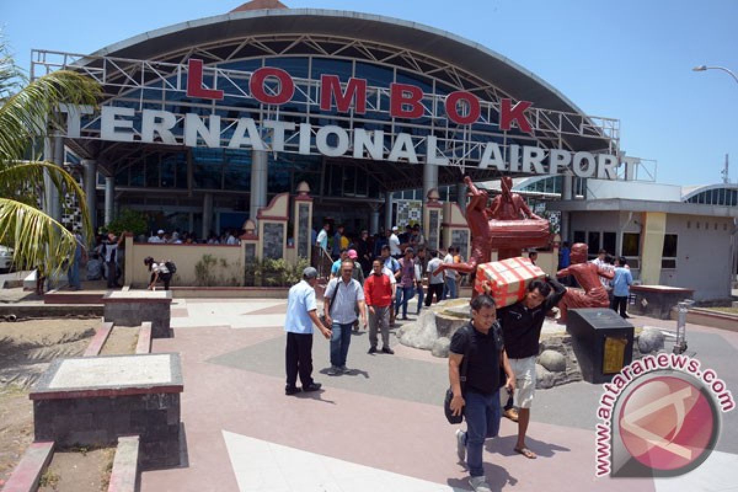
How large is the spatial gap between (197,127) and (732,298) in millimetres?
22055

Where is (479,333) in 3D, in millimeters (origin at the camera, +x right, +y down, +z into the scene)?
(869, 685, 4621)

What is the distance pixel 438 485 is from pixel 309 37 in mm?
19981

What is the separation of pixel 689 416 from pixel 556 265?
17.5m

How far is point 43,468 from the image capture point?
14.0 ft

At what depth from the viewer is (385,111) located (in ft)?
71.9

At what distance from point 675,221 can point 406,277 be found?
14825 mm

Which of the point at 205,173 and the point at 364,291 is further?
the point at 205,173

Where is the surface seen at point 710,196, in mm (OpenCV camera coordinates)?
(27022, -3923, 46500)

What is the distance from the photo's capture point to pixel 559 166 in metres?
23.6

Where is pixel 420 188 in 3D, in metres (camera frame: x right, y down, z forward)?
(2.73, -3.06, 31.22)

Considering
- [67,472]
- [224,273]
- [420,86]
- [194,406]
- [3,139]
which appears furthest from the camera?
[420,86]

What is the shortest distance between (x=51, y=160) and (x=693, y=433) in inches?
734

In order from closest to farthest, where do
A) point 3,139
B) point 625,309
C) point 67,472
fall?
1. point 67,472
2. point 3,139
3. point 625,309

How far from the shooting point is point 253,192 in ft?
64.8

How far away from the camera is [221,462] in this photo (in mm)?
5008

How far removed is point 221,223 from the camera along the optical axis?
28594mm

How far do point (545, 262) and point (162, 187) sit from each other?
57.4 feet

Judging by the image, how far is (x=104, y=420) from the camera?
15.8 feet

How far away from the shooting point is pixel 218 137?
60.8ft

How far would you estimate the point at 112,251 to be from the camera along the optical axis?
1636 centimetres

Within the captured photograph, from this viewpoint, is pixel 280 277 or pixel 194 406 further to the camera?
pixel 280 277

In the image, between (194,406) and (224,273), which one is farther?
(224,273)
